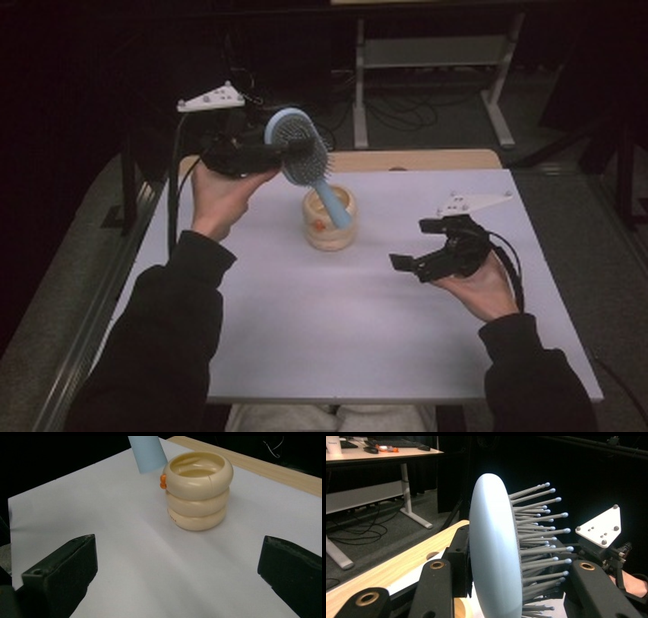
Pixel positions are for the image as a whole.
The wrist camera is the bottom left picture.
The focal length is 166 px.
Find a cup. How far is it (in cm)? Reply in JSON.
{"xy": [197, 489], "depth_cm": 21.5}
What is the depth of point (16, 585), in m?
0.263
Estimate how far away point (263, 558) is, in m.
0.082
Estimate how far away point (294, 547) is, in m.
0.070
